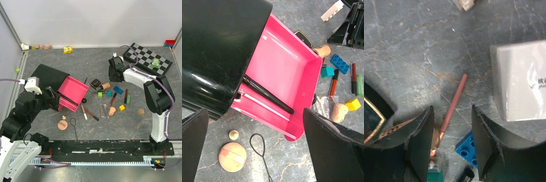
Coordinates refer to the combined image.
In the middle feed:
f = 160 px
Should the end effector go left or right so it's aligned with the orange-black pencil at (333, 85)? Right, I think.
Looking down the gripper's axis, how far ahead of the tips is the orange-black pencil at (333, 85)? 9.2 in forward.
